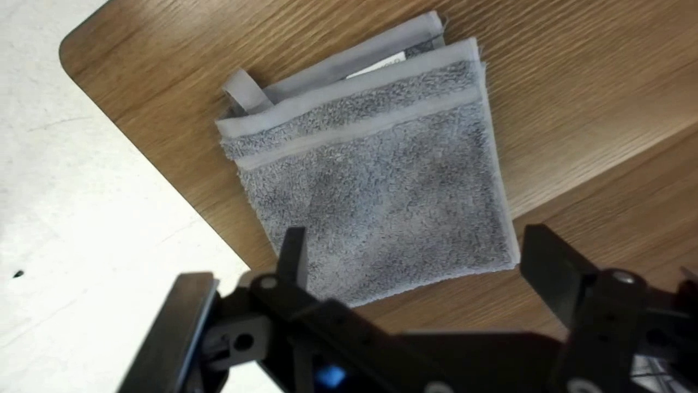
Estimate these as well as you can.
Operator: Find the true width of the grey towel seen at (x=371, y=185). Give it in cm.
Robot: 17.1
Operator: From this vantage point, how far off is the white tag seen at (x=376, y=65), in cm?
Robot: 25.6
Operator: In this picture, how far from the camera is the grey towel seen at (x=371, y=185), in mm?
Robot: 266
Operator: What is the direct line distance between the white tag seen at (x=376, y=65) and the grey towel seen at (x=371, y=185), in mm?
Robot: 77
